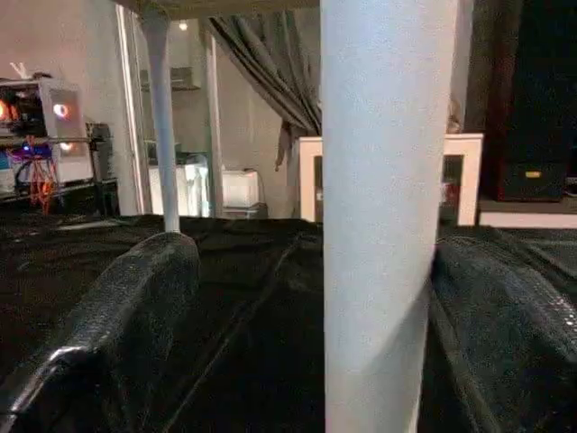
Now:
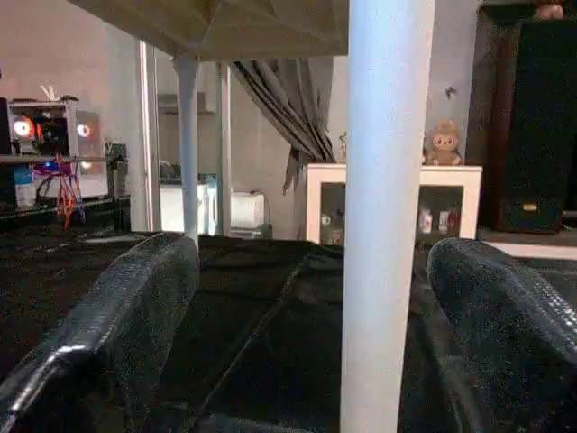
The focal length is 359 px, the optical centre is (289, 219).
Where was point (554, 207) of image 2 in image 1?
[558, 173]
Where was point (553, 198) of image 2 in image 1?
[556, 164]
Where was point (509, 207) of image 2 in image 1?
[511, 176]
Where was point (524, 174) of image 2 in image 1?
[527, 140]
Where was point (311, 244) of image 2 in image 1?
[304, 222]
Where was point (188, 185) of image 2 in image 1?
[165, 163]
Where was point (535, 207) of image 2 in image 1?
[538, 173]
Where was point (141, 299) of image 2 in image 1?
on the gripper
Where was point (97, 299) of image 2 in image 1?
on the gripper
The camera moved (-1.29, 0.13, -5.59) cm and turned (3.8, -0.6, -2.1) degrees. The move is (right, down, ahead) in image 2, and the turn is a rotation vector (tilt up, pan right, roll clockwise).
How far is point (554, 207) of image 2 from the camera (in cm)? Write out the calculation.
In image 1: (558, 173)
Lens distortion: small
Without the rotation = (558, 173) rotated by (-3.8, 0.6, 2.1) degrees = (564, 207)
Disparity in x = 564 - 554 = 10 px
Pixels from centre = 564 - 289 = 275 px
Depth = (focal length * move right - pixels from centre * move ahead) / disparity = (359 * (-1.29) - 275 * (-5.59)) / 10 = (-463.11 - (-1537.25)) / 10 = 1074.14 / 10 = 107.4 cm
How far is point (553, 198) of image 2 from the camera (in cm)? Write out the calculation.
In image 1: (556, 164)
Lens distortion: small
Without the rotation = (556, 164) rotated by (-3.8, 0.6, 2.1) degrees = (561, 198)
Disparity in x = 561 - 553 = 8 px, too small to triangulate
Depth by eye ≈ 108.7 cm
